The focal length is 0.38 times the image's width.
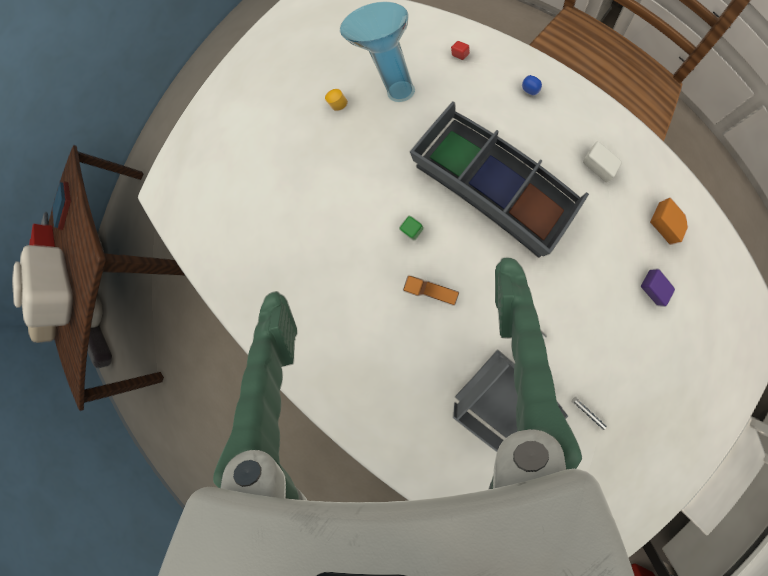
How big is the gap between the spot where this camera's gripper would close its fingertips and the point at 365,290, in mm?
296

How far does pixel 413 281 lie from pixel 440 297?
0.08 m

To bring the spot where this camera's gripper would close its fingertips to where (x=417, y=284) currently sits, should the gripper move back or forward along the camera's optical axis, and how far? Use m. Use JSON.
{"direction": "forward", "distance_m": 0.197}

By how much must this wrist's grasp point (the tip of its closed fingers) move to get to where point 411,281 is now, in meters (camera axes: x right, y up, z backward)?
(0.031, 0.014, -0.199)

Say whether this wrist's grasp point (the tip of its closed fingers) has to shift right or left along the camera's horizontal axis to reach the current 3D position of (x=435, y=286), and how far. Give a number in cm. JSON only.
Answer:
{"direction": "right", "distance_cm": 7.3}

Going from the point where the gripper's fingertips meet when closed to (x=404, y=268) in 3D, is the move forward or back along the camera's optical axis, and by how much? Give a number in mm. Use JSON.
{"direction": "forward", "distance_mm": 278}

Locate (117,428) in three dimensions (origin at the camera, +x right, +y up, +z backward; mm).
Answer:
(-2605, -1373, -1808)

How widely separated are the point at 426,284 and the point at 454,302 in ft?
0.17

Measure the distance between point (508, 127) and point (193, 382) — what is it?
6.595ft

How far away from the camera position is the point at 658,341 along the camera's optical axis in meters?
0.34

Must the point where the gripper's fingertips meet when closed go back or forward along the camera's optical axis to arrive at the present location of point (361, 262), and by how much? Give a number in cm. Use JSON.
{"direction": "forward", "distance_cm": 29.5}

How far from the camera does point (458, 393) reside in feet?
1.40

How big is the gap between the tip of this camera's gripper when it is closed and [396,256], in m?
0.29

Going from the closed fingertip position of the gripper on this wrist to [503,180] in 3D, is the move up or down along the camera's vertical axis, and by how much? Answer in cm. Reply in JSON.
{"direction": "up", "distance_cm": 16.8}

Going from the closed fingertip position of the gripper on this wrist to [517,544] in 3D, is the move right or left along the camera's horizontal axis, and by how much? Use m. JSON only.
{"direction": "right", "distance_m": 0.019}

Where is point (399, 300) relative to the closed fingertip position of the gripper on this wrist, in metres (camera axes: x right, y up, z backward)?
(0.020, -0.013, -0.280)

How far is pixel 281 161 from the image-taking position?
0.52 metres

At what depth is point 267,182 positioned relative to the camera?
1.715ft

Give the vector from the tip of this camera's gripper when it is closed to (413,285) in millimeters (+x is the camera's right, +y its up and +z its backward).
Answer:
(33, 9, -199)

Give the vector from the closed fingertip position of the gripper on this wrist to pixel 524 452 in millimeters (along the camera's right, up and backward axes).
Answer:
(31, -35, 117)
